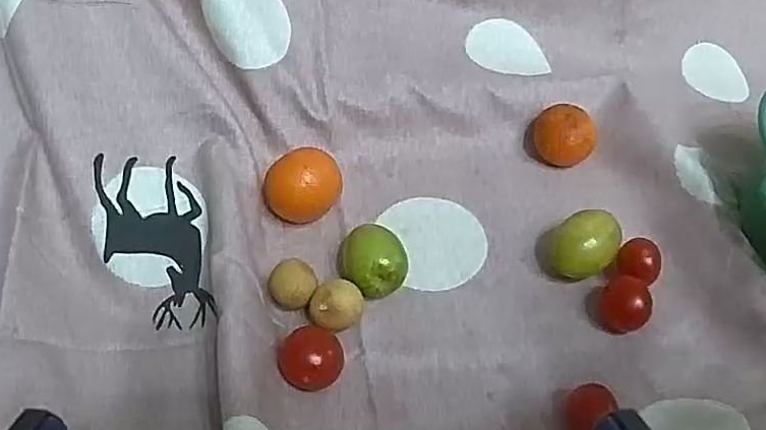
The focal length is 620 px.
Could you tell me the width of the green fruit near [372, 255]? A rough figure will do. 4 cm wide.
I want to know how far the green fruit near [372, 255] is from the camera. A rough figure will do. Approximately 31 cm.
